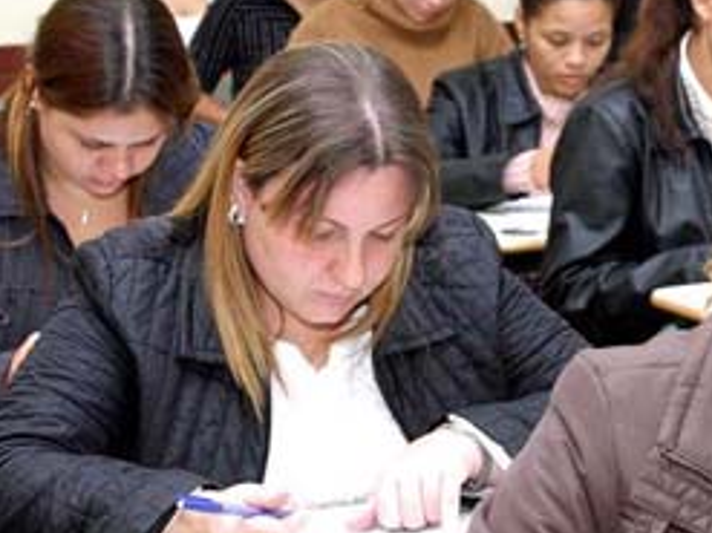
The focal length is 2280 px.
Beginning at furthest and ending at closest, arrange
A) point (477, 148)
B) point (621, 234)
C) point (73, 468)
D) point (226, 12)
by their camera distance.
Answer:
point (226, 12), point (477, 148), point (621, 234), point (73, 468)

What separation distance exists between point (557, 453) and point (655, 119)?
7.46ft

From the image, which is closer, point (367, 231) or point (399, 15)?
point (367, 231)

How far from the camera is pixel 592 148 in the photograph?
3780mm

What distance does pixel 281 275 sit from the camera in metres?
2.41

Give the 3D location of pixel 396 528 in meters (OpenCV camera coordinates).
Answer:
(0.04, 0.27, 2.35)

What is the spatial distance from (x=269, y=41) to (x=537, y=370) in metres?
3.59

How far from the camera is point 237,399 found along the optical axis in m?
2.42

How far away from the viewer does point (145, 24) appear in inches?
117

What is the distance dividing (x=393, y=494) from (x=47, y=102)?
0.93 metres

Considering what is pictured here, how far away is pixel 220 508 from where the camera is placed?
7.10 ft

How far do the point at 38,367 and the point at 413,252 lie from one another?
0.45 meters

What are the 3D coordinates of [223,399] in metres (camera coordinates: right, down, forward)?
(-0.14, 0.14, 2.42)

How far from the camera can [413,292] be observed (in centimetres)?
258

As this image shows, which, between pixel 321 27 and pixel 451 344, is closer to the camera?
pixel 451 344

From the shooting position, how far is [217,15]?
6.15 metres

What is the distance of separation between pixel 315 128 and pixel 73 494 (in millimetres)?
451

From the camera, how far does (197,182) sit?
2.47 m

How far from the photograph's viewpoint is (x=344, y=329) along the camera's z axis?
8.22ft

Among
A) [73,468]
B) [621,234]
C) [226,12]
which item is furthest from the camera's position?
[226,12]

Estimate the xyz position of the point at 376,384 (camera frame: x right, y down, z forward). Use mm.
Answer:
(22, 132, 2541)

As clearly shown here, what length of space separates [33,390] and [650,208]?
65.1 inches
